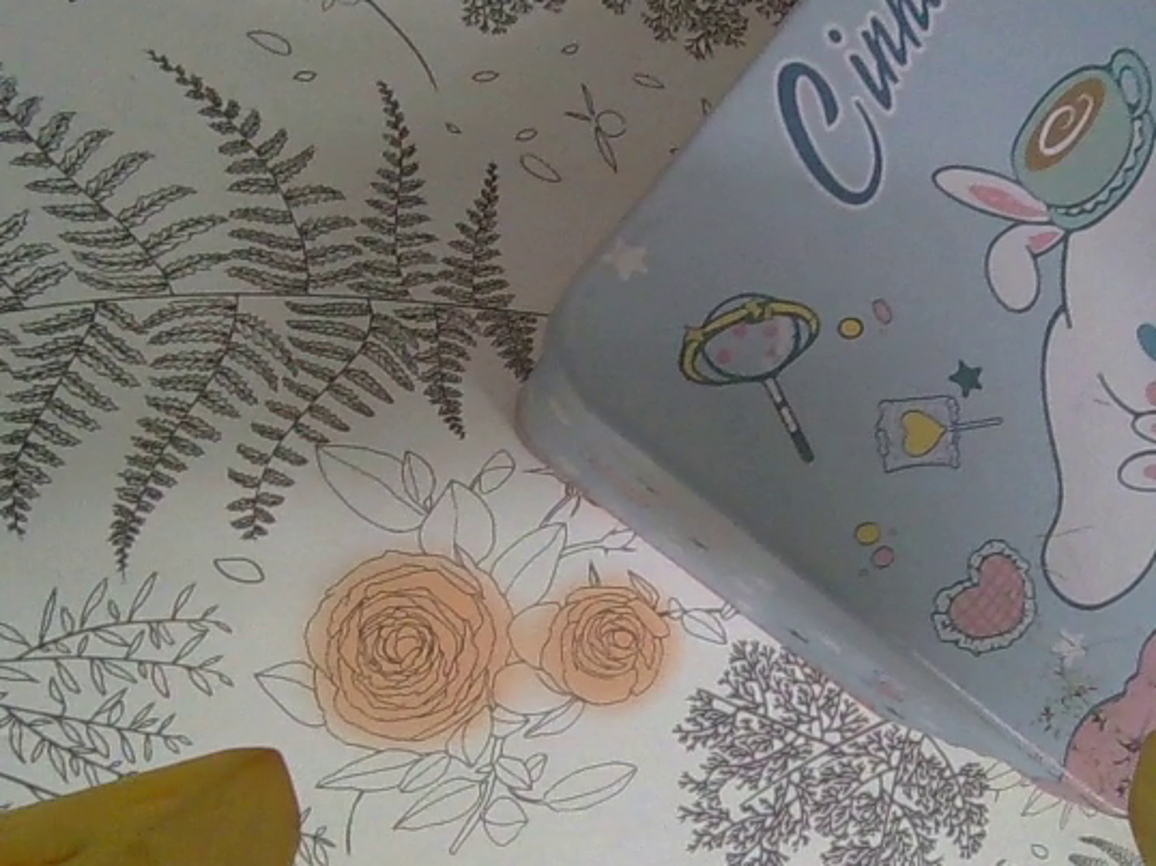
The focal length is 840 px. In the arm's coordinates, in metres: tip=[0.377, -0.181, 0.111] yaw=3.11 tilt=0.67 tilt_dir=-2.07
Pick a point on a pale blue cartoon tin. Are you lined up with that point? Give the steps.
Pale blue cartoon tin: at (972, 366)
Going straight down, the gripper lands at: (562, 692)
Offset right in the picture ≈ 0.049 m
Offset up in the picture ≈ 0.056 m
Picture right, in the arm's axes = (cos(yaw), sin(yaw)) = (cos(3.11), sin(3.11)) = (-1.000, 0.032)
Picture up, in the arm's axes = (-sin(yaw), cos(yaw)) = (-0.032, -1.000)
Move = offset right × picture right + offset up × picture up = 0.049 × (-1.000, 0.032) + 0.056 × (-0.032, -1.000) = (-0.051, -0.054) m
Goal = tip + move = (0.377, -0.181) + (-0.051, -0.054) = (0.326, -0.235) m
Length of the move = √((-0.051)² + (-0.054)²) = 0.074 m
Lined up (within 0.02 m)? 0.074 ≥ 0.02, so no
